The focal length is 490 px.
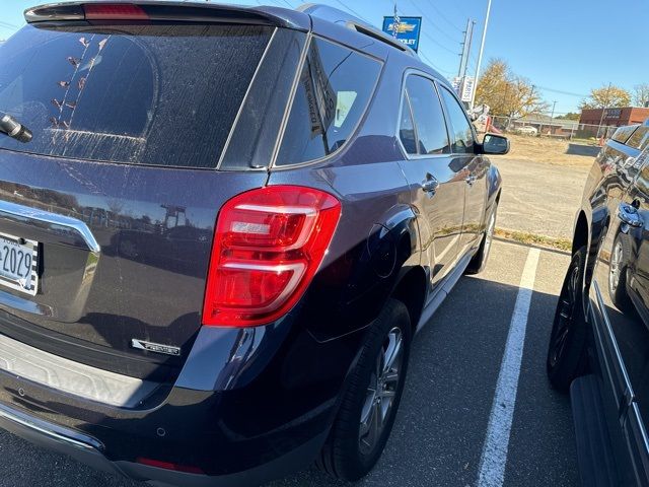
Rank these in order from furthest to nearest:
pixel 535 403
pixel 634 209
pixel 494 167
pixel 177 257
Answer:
pixel 494 167, pixel 535 403, pixel 634 209, pixel 177 257

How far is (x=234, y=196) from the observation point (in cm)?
138

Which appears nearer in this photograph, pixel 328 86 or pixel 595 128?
pixel 328 86

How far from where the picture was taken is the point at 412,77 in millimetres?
2545

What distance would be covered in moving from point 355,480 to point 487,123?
77.2ft

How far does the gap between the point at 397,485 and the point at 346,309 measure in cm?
104

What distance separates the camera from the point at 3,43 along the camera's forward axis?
86.0 inches

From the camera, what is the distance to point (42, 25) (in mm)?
1971

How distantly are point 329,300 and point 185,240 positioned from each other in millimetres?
479

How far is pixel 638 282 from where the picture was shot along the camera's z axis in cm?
167

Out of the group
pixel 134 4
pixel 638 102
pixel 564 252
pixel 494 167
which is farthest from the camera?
pixel 638 102

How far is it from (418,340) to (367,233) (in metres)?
2.00

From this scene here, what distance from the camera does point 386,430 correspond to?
229 cm

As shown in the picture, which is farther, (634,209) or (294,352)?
(634,209)

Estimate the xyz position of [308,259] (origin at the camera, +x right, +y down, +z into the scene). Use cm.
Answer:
(-5, 5, 146)

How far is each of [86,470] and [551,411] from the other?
244cm

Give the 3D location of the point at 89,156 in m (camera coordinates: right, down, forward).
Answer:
(-0.74, -0.27, 1.53)

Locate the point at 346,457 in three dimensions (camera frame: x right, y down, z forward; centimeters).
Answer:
(9, 84, 191)

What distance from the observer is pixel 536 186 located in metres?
13.5

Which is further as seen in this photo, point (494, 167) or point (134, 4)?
point (494, 167)

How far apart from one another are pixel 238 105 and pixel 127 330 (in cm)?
76

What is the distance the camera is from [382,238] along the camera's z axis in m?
1.81

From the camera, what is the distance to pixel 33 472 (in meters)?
2.04
